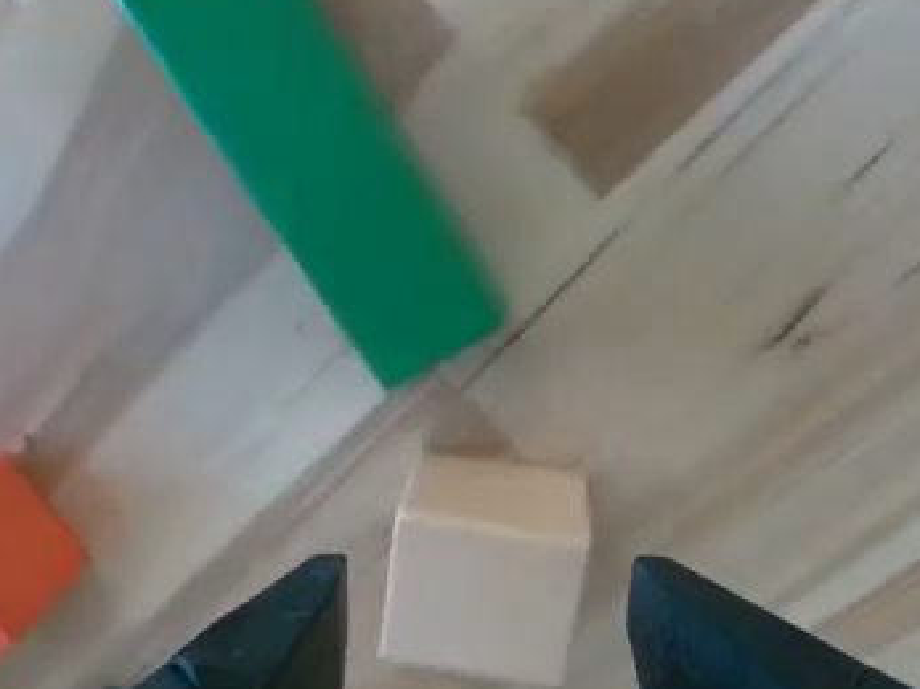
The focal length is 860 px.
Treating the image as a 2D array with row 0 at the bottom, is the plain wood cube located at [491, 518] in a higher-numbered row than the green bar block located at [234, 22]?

no

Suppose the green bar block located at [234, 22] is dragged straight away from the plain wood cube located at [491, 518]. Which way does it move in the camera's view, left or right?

left

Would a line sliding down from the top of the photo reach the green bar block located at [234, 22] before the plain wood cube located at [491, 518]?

yes

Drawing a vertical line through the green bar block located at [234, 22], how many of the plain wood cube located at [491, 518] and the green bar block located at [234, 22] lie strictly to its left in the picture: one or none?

none

